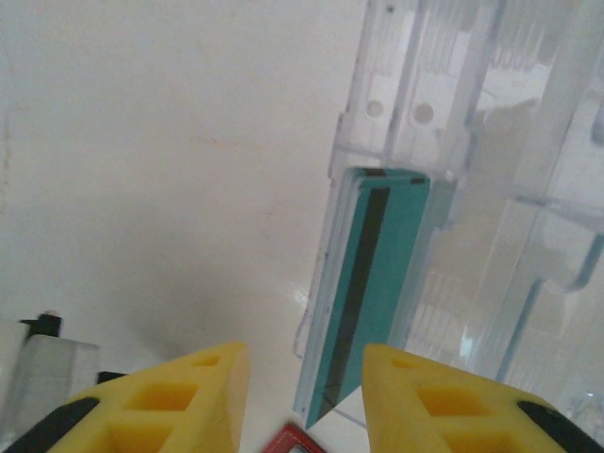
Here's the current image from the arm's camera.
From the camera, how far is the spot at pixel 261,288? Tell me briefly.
The spot at pixel 261,288 sits 214 mm from the camera.
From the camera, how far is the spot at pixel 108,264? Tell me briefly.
The spot at pixel 108,264 sits 266 mm from the camera.
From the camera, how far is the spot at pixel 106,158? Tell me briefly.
The spot at pixel 106,158 sits 245 mm from the camera.
